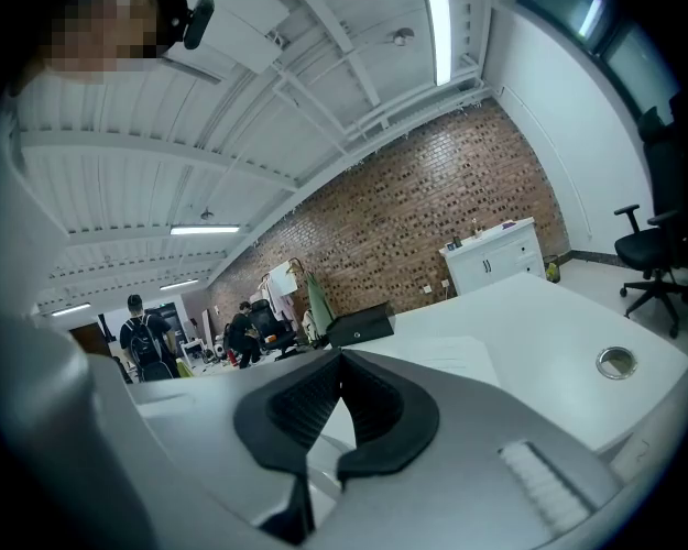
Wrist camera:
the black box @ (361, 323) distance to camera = 0.53 meters.
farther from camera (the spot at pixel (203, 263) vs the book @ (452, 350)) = The spot at pixel (203, 263).
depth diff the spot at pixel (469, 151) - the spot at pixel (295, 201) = -1.19 meters.
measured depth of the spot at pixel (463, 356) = 0.27 meters.
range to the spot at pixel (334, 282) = 2.60 meters.
